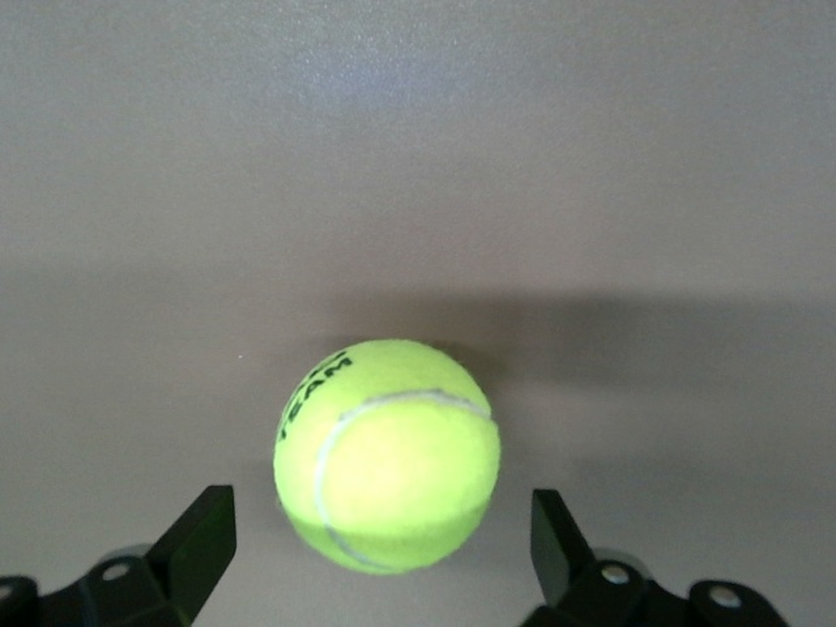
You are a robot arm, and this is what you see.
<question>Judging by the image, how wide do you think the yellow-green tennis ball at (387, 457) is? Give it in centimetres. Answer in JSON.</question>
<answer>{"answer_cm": 5.8}</answer>
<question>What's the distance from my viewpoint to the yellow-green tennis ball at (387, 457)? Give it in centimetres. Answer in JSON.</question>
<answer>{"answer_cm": 11.9}</answer>
